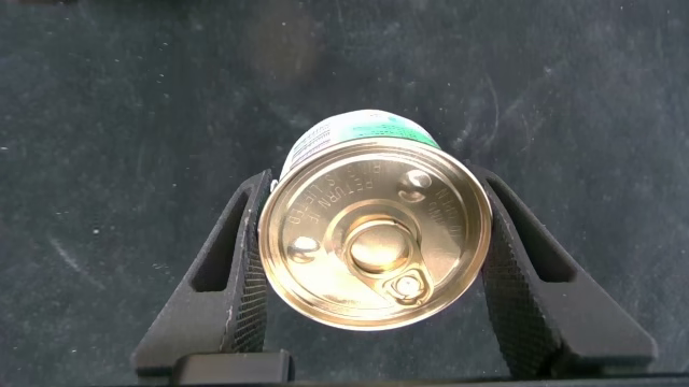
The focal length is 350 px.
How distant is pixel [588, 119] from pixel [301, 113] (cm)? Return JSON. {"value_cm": 14.9}
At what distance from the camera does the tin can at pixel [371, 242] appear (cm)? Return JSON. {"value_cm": 9.4}
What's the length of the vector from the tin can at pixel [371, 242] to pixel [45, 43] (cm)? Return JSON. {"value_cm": 13.3}
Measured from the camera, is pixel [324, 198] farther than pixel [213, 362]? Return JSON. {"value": true}
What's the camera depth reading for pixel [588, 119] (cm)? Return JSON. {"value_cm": 17.9}
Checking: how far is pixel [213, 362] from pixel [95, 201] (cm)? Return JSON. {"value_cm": 9.4}
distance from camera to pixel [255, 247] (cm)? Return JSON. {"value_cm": 9.6}
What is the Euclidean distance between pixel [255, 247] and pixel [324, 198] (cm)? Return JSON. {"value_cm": 2.4}
